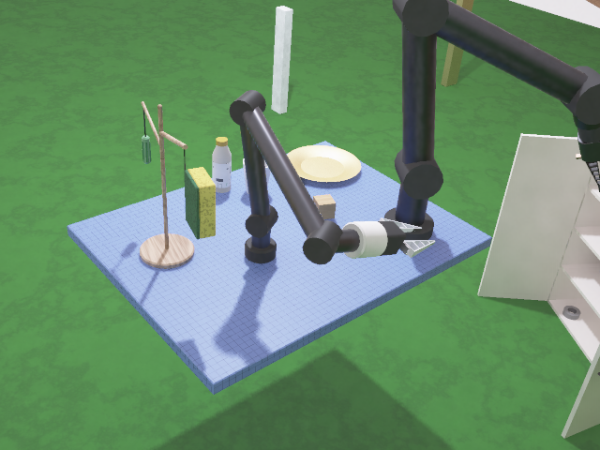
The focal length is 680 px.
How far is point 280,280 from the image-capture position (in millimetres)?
1498

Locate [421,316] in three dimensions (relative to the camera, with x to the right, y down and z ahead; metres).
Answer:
(0.443, 0.334, 2.496)

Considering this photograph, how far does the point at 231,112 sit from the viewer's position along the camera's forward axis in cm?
136.8

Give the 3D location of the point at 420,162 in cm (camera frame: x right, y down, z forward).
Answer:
(27.2, -14.1, 154.5)

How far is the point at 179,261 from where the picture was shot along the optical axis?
1.509 m

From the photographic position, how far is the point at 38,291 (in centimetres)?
246.8

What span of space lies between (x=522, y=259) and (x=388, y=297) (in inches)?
46.67

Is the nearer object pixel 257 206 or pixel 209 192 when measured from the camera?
pixel 209 192

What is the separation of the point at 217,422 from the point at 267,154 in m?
1.049

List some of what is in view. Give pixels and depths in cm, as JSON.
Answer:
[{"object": "block", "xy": [325, 205], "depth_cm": 169.1}, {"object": "bottle", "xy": [221, 166], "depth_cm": 174.4}, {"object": "plate", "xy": [324, 163], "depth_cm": 195.2}, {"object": "sponge", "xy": [200, 202], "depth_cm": 123.9}]

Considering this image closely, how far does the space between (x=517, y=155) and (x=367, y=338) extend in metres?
0.804

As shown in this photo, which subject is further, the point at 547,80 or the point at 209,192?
the point at 547,80

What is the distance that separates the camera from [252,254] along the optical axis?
1530 millimetres

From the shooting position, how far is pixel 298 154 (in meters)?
1.971

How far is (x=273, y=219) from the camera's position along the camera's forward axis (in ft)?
4.951

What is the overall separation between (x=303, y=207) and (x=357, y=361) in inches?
46.87

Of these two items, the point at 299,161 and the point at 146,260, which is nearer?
the point at 146,260

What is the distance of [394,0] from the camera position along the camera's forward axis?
1.406 metres
